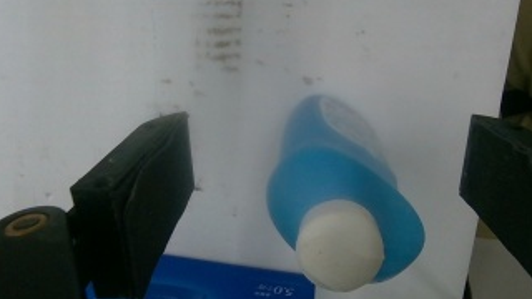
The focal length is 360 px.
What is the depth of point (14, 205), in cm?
36.3
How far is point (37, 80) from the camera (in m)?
0.335
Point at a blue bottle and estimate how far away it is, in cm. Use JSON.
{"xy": [346, 220], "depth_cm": 13.4}
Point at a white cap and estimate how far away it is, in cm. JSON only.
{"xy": [338, 243], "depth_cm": 12.9}
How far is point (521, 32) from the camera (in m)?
0.422
